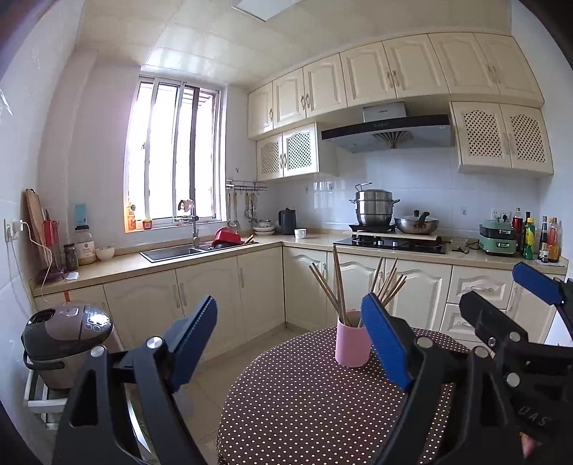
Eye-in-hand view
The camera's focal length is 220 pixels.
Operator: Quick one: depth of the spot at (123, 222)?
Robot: 125.5 cm
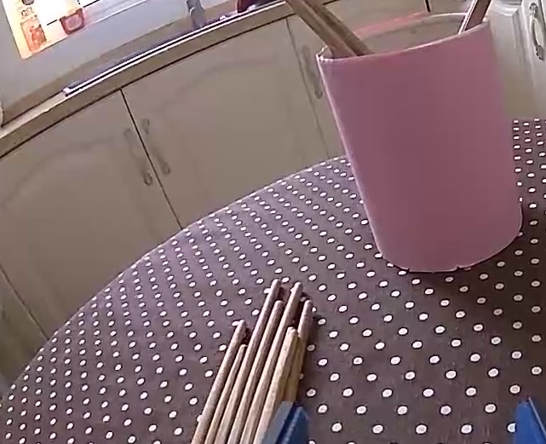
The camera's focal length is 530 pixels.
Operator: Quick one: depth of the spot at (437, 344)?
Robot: 20.1 cm
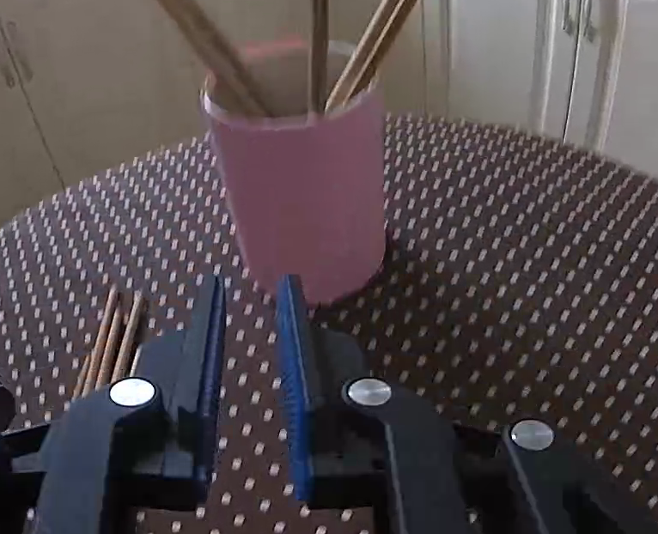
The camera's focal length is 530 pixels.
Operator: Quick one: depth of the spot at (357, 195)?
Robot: 23.8 cm
